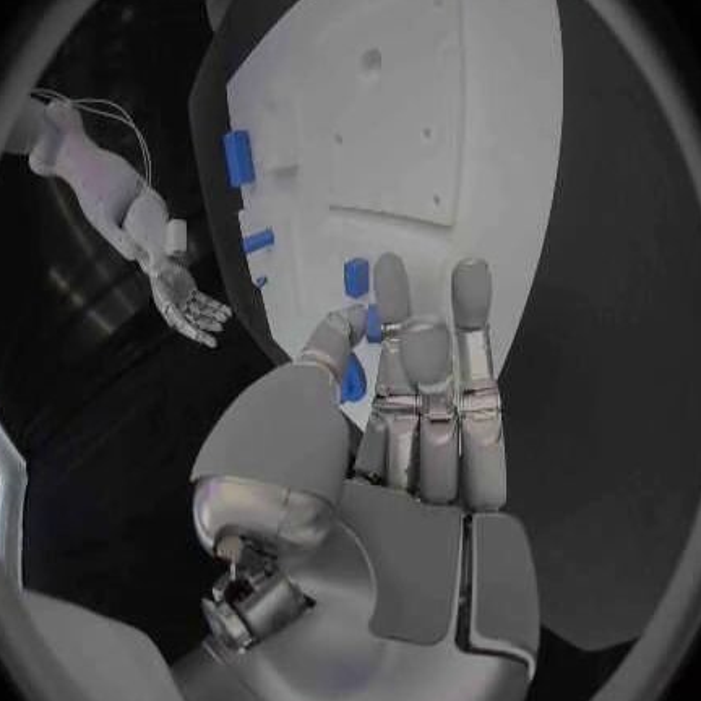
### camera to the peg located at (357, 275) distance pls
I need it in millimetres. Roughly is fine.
164 mm

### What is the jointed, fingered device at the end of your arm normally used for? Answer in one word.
Grasping

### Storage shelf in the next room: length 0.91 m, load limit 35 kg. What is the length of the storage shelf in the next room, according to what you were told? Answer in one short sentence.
The storage shelf is 0.91 m long.

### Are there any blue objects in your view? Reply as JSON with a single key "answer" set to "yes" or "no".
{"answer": "yes"}

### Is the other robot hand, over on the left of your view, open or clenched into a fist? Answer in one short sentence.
The hand on the left is open.

